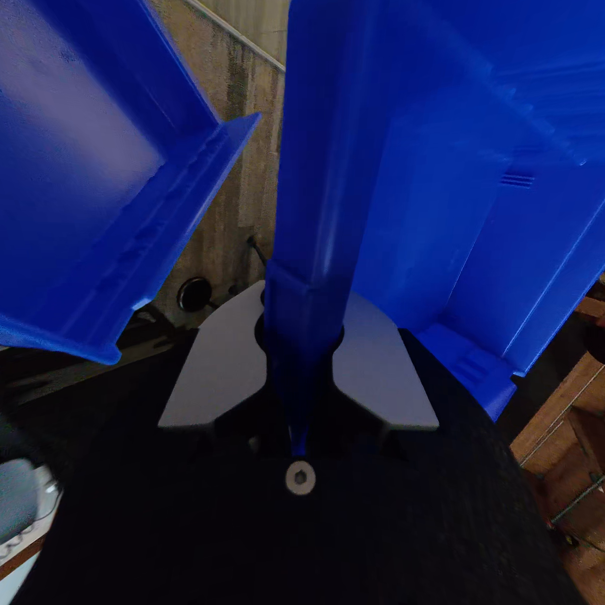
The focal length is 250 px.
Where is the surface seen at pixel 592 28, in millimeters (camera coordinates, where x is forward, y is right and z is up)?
(62, 71, 67)

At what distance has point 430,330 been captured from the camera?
31.9 cm

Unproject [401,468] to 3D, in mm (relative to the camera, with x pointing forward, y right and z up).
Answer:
(51, 20, -33)

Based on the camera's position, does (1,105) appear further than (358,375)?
Yes

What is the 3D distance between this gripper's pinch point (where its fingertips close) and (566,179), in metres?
0.264

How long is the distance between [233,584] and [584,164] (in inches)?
13.22

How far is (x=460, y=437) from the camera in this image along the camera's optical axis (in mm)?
60

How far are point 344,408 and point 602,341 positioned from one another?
4213mm

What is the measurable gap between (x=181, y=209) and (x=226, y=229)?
161.1 centimetres

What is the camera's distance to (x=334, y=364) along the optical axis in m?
0.079

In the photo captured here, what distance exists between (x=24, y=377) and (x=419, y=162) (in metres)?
0.952

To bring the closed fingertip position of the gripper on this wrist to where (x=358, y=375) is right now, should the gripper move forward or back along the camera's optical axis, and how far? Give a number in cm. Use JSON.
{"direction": "back", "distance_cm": 6.8}

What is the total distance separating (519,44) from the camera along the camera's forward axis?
7.2cm

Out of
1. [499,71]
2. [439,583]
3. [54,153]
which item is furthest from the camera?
[54,153]

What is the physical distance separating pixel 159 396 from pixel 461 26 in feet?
0.406

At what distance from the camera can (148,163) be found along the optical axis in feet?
0.800

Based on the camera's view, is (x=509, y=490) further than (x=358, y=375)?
No

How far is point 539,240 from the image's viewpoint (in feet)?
0.805

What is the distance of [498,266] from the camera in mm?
275

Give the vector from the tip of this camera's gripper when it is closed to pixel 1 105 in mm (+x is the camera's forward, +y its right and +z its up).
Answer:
(8, -178, 107)

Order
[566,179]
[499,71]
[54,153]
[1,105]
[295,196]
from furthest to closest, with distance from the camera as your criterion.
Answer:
[566,179] → [54,153] → [1,105] → [499,71] → [295,196]

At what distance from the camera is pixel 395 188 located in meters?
0.159

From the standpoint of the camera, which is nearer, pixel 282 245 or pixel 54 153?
pixel 282 245

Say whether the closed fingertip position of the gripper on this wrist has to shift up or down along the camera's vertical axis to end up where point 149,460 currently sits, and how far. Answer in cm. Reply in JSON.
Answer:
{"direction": "down", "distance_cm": 4.5}

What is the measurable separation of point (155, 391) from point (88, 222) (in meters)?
0.191

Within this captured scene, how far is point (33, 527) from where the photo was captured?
1349 mm

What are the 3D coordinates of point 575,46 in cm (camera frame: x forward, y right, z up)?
(7.0, 7.5, 7.0)
